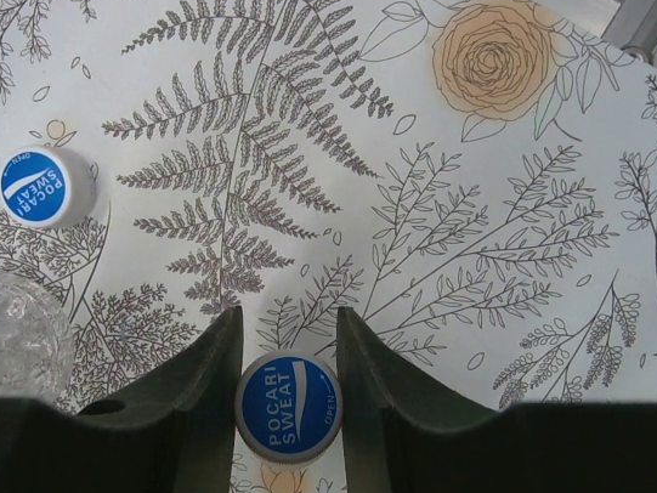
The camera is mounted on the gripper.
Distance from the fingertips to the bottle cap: 3.7 cm.
